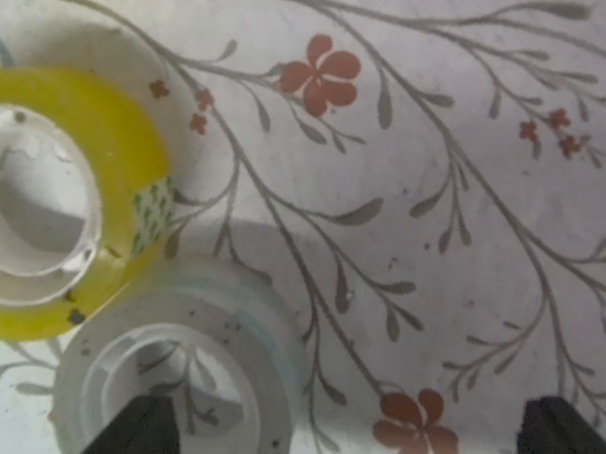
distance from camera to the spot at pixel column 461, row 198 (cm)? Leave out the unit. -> 11.0
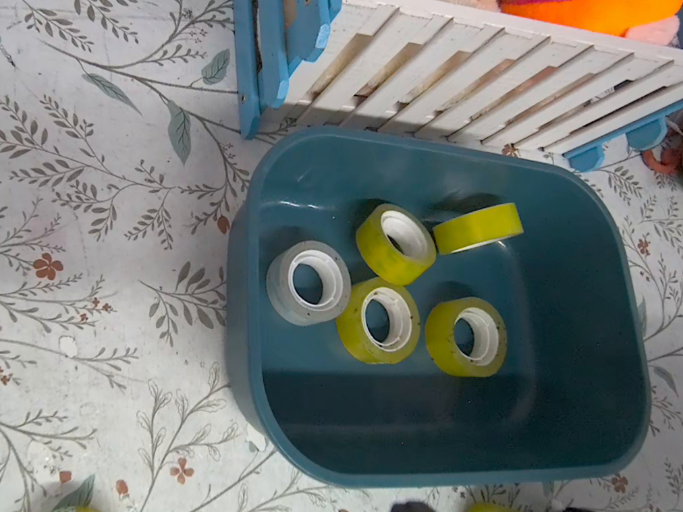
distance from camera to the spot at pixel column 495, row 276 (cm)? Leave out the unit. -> 37.8
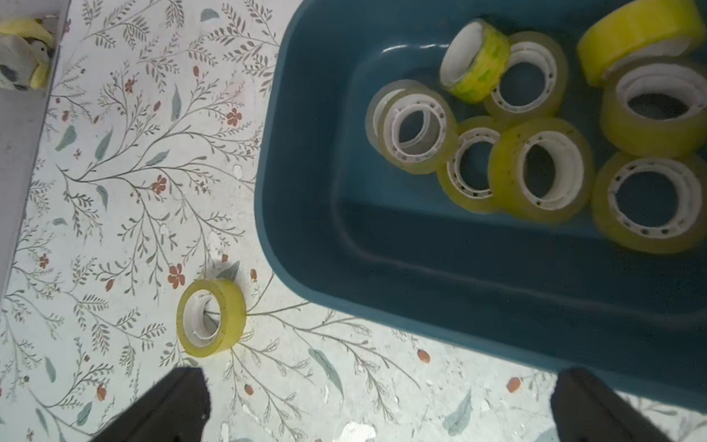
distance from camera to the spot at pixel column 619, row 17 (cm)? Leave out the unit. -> 15.1
